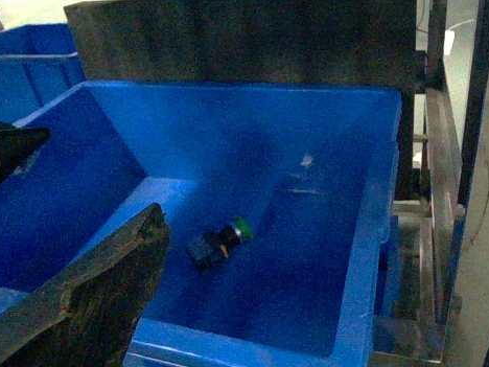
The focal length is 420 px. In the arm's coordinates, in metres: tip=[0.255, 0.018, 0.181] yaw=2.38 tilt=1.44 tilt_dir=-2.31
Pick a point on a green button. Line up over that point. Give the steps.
Green button: at (219, 242)
Where the gripper would land: below the picture
Error right in the picture ≈ -0.162 m
Error up in the picture ≈ 0.244 m
Picture right, in the arm's axes = (cos(yaw), sin(yaw)) = (cos(2.38), sin(2.38)) = (-0.724, 0.690)
Picture up, in the arm's axes = (-sin(yaw), cos(yaw)) = (-0.690, -0.724)
Move = error right × picture right + error up × picture up = -0.162 × (-0.724, 0.690) + 0.244 × (-0.690, -0.724) = (-0.051, -0.288) m
Target = tip + move = (0.255, 0.018) + (-0.051, -0.288) = (0.204, -0.270) m
Distance to move = √((-0.051)² + (-0.288)²) = 0.292 m
Lined up before moving (within 0.02 m)? 0.292 ≥ 0.02, so no
